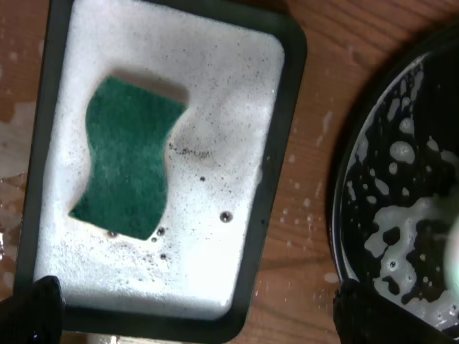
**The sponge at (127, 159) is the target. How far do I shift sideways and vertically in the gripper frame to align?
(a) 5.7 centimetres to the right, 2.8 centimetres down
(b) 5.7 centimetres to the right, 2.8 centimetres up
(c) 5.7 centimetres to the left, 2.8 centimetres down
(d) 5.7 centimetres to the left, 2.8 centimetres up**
(c)

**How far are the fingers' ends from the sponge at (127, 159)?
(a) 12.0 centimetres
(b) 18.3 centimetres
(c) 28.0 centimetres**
(b)

